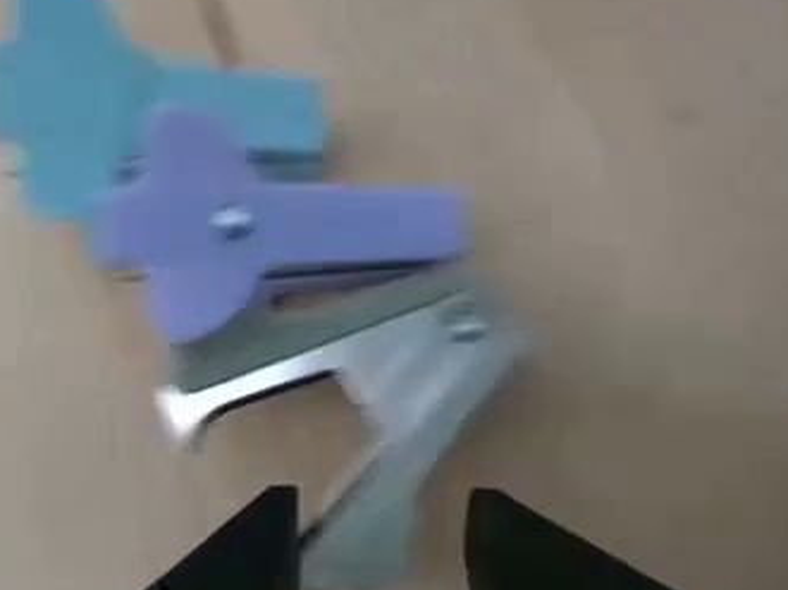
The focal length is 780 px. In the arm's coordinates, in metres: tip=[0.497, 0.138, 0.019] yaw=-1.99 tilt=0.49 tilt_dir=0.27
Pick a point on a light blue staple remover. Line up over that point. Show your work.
Light blue staple remover: pixel (75, 84)
Spot straight below the gripper: (400, 522)
Offset right in the image ≈ -0.043 m
Offset up in the image ≈ 0.063 m
Image right, in the arm's axes = (cos(yaw), sin(yaw)) = (cos(-1.99), sin(-1.99)) = (-0.407, -0.913)
Image up, in the arm's axes = (-sin(yaw), cos(yaw)) = (0.913, -0.407)
Move = offset right × image right + offset up × image up = -0.043 × (-0.407, -0.913) + 0.063 × (0.913, -0.407) = (0.075, 0.014) m
Target = tip + move = (0.497, 0.138) + (0.075, 0.014) = (0.572, 0.152) m
Distance to move = √(0.075² + 0.014²) = 0.076 m
Lined up before moving (within 0.02 m)? 0.076 ≥ 0.02, so no
